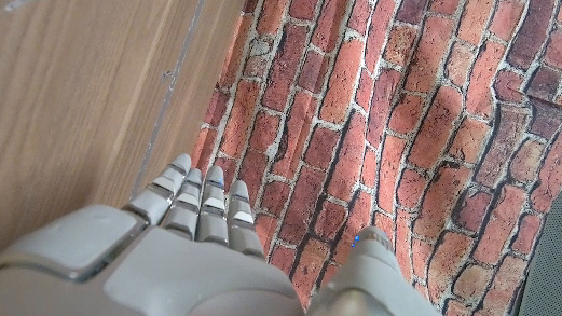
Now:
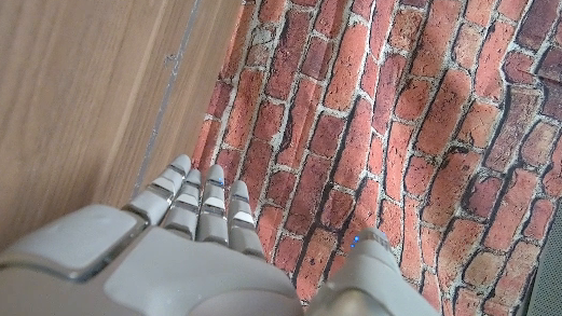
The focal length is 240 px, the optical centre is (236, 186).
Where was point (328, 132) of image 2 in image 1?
[323, 144]
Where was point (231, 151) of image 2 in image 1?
[227, 160]
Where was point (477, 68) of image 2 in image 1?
[468, 85]
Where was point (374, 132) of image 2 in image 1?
[368, 145]
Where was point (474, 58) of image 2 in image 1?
[465, 76]
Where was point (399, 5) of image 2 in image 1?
[394, 22]
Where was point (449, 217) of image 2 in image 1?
[439, 230]
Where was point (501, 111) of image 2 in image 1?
[490, 128]
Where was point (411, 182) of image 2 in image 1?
[403, 195]
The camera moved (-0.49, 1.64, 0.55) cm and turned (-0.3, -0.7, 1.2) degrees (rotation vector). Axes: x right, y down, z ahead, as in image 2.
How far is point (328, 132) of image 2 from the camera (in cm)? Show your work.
In image 1: (323, 144)
Lens distortion: small
Corrected for the turn = (323, 144) rotated by (0.3, 0.7, -1.2) degrees = (325, 141)
Parallax in y = 141 - 132 = 9 px, too small to triangulate
Depth by eye: about 54.1 cm
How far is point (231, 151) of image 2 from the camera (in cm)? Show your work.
In image 1: (227, 160)
Lens distortion: small
Corrected for the turn = (227, 160) rotated by (0.3, 0.7, -1.2) degrees = (229, 159)
Parallax in y = 159 - 151 = 8 px, too small to triangulate
Depth by eye: about 60.0 cm
